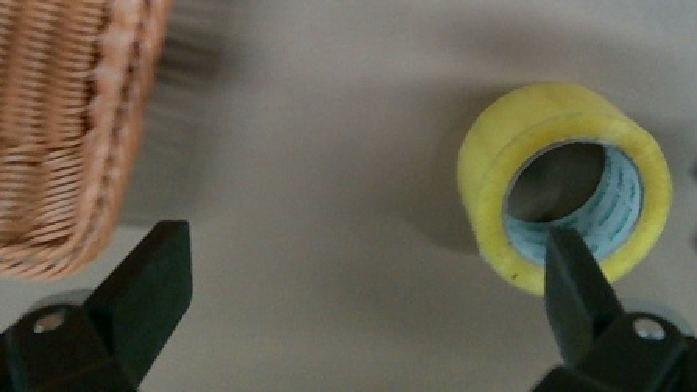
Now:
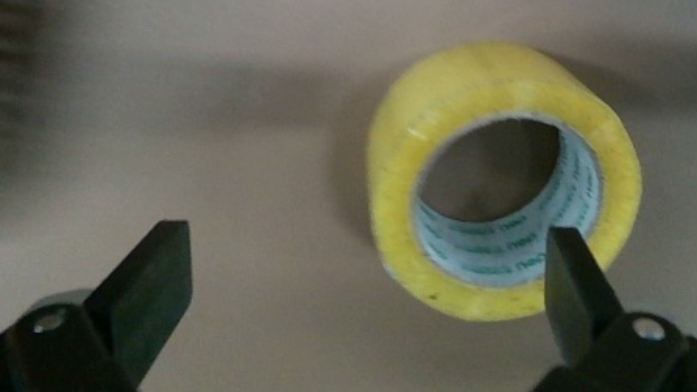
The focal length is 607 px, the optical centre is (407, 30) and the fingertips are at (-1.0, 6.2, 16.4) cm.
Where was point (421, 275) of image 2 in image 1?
[506, 259]
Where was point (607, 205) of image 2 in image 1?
[646, 208]
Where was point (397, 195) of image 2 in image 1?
[492, 198]
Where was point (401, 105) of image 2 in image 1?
[491, 131]
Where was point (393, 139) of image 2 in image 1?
[489, 156]
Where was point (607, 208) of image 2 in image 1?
[646, 211]
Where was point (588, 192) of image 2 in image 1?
[631, 199]
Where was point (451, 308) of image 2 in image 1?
[526, 285]
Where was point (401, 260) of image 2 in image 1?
[492, 247]
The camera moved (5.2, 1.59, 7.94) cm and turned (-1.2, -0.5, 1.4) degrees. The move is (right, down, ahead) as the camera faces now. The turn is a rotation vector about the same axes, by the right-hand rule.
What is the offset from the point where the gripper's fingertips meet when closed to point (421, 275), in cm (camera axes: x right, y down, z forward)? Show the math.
Match in image 1: (506, 259)
Lens distortion: small
Corrected for the turn = (506, 259) rotated by (1.2, 0.5, -1.4) degrees = (516, 242)
Disparity in x = 516 − 421 = 95 px
Pixels from centre = 516 − 407 = 109 px
Depth = (focal length × move right − pixels from centre × move ahead) / disparity = (607 × 5.2 − 109 × 7.94) / 95 = (3156.4 − 865.46) / 95 = 2290.94 / 95 = 24.1 cm
Right of the camera = (x − centre x) × depth / focal length = (421 − 407) × 24.1 / 607 = 0.6 cm
Down from the camera = (y − centre y) × depth / focal length = (275 − 30) × 24.1 / 607 = 9.7 cm
Offset = (right, down, depth) − fingertips = (0.6, 9.7, 24.1) − (-1.0, 6.2, 16.4) = (1.6, 3.5, 7.7) cm
Would closing now pinch that exact spot? no
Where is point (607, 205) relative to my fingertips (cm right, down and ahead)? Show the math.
Match in image 1: (646, 208)
Lens distortion: small
Corrected for the turn = (646, 208) rotated by (1.2, 0.5, -1.4) degrees = (655, 189)
Disparity in x = 655 − 607 = 48 px
Pixels from centre = 655 − 407 = 248 px
Depth = (focal length × move right − pixels from centre × move ahead) / disparity = (607 × 5.2 − 248 × 7.94) / 48 = (3156.4 − 1969.12) / 48 = 1187.28 / 48 = 24.7 cm
Right of the camera = (x − centre x) × depth / focal length = (607 − 407) × 24.7 / 607 = 8.1 cm
Down from the camera = (y − centre y) × depth / focal length = (205 − 30) × 24.7 / 607 = 7.1 cm
Offset = (right, down, depth) − fingertips = (8.1, 7.1, 24.7) − (-1.0, 6.2, 16.4) = (9.1, 0.9, 8.3) cm
Would closing now pinch that exact spot? no
